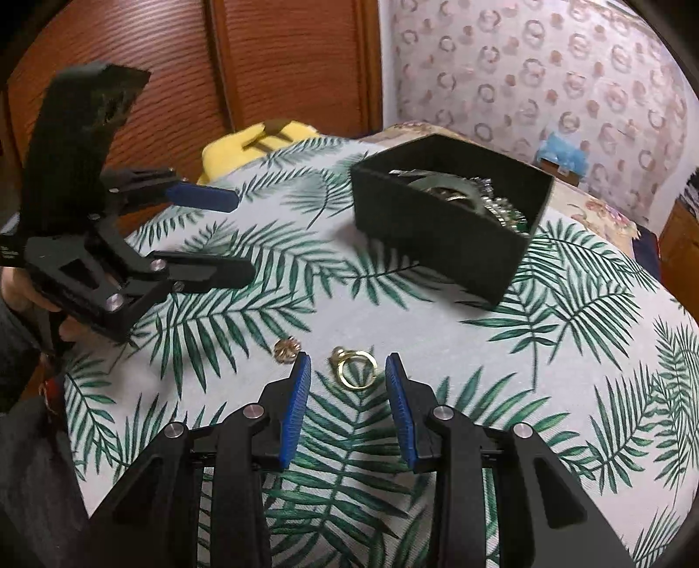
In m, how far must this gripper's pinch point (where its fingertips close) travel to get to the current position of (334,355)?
0.018

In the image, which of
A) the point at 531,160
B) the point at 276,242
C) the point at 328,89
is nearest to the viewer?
the point at 276,242

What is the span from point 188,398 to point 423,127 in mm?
1480

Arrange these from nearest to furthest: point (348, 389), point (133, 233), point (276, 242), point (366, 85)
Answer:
point (348, 389)
point (276, 242)
point (133, 233)
point (366, 85)

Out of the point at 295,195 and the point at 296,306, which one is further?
the point at 295,195

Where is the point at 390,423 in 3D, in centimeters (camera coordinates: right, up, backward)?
(2.0, -6.2, -11.8)

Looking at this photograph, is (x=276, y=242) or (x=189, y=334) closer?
(x=189, y=334)

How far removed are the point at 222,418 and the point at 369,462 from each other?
8.0 cm

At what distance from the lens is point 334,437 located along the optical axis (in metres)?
0.116

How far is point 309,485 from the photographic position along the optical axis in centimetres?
10.0

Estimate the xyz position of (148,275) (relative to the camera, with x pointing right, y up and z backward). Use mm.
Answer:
(-81, 8, -88)

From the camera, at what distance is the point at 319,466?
10.7 cm

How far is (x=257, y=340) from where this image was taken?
15.5 cm

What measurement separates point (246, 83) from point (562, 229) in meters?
0.963

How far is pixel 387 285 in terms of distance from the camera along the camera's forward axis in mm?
174

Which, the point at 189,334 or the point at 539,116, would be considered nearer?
the point at 189,334

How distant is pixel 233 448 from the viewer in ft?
0.198

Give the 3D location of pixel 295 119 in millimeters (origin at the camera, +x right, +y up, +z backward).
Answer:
(-210, 696, -891)

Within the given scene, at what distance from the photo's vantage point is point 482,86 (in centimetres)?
130.1

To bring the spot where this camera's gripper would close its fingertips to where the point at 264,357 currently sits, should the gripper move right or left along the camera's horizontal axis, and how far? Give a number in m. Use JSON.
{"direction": "left", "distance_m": 0.049}

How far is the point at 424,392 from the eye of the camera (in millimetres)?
91

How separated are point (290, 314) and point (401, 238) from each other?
3.59 inches

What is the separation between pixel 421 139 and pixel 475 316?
169 mm

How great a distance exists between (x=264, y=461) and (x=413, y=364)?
0.095 meters

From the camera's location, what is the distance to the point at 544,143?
4.183 feet

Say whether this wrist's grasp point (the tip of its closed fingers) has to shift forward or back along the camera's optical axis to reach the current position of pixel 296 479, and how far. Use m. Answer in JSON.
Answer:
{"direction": "back", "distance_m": 0.027}

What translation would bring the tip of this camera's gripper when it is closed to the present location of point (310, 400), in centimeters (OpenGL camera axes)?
(-2.0, -1.7, 0.0)
